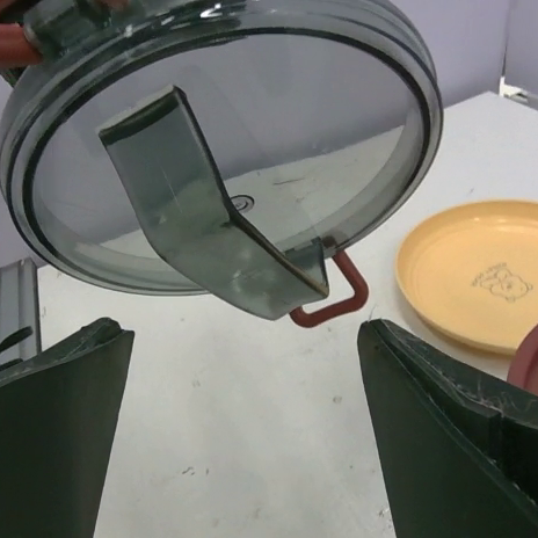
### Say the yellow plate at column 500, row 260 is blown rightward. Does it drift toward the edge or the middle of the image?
the edge

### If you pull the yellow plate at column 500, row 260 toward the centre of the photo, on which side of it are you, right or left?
left

